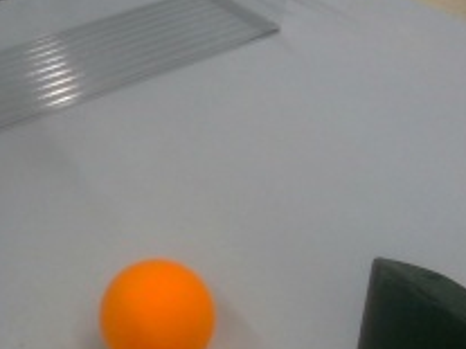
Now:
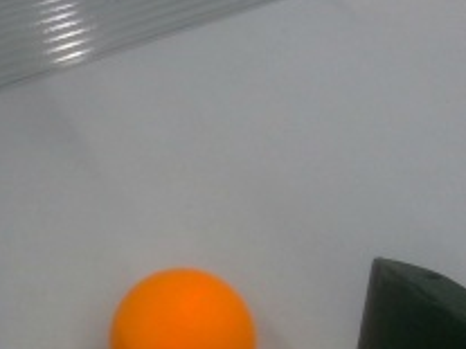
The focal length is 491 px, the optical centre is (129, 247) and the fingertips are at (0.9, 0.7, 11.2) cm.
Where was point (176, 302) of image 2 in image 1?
[152, 286]
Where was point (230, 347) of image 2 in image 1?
[195, 322]
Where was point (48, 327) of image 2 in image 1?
[47, 318]
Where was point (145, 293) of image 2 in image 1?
[126, 280]
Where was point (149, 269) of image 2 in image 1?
[130, 261]
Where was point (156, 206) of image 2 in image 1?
[138, 216]
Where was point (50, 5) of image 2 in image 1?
[43, 58]
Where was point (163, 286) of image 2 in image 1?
[141, 273]
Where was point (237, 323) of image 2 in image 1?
[200, 303]
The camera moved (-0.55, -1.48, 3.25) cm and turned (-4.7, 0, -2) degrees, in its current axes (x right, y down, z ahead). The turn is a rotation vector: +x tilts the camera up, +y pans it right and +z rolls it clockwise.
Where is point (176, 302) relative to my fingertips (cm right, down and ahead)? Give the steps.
Same point in image 1: (152, 286)
Lens distortion: small
Corrected for the turn = (152, 286) rotated by (4.7, 0, 2) degrees = (151, 246)
Disparity in y = 246 - 302 = -56 px
Pixels from centre = 246 - 247 = -1 px
Depth = (focal length · move down - pixels from centre · move ahead) / disparity = (491 · (-1.48) - (-1) · 3.25) / (-56) = (-726.68 - (-3.25)) / (-56) = -723.43 / (-56) = 12.9 cm
Right of the camera = (x - centre x) · depth / focal length = (176 - 129) · 12.9 / 491 = 1.2 cm
Down from the camera = (y - centre y) · depth / focal length = (302 - 247) · 12.9 / 491 = 1.4 cm
Offset = (right, down, depth) - fingertips = (1.2, 1.4, 12.9) - (0.9, 0.7, 11.2) = (0.3, 0.7, 1.7) cm
Between the fingers? maybe
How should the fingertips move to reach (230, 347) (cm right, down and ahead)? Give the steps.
Same point in image 1: (195, 322)
Lens distortion: small
Corrected for the turn = (195, 322) rotated by (4.7, 0, 2) degrees = (192, 283)
Disparity in y = 283 - 347 = -64 px
Pixels from centre = 283 - 247 = 36 px
Depth = (focal length · move down - pixels from centre · move ahead) / disparity = (491 · (-1.48) - 36 · 3.25) / (-64) = (-726.68 - 117) / (-64) = -843.68 / (-64) = 13.2 cm
Right of the camera = (x - centre x) · depth / focal length = (230 - 129) · 13.2 / 491 = 2.7 cm
Down from the camera = (y - centre y) · depth / focal length = (347 - 247) · 13.2 / 491 = 2.7 cm
Offset = (right, down, depth) - fingertips = (2.7, 2.7, 13.2) - (0.9, 0.7, 11.2) = (1.8, 2.0, 2.0) cm
Between the fingers? no
